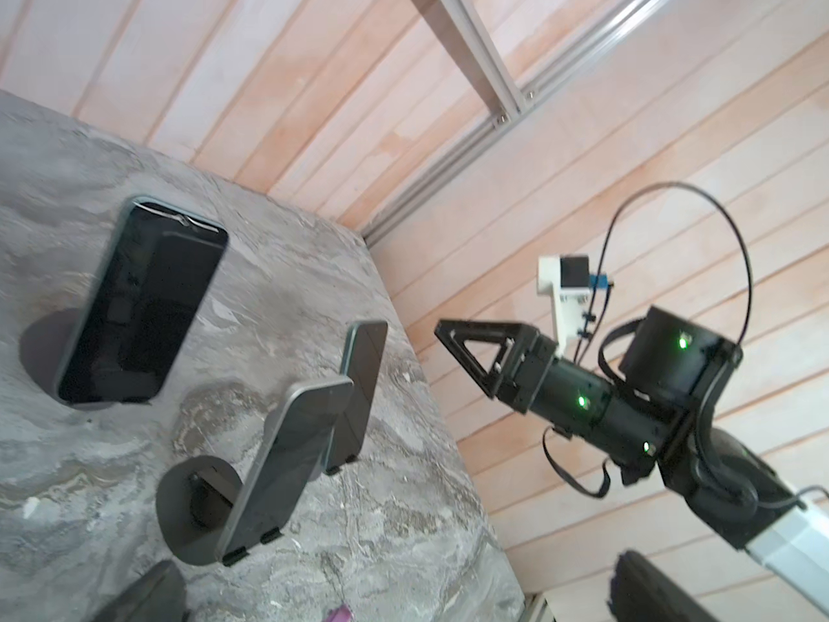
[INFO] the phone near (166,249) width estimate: 6.5 centimeters
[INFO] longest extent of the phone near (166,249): 13.7 centimeters
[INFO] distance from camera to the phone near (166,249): 27.6 centimeters
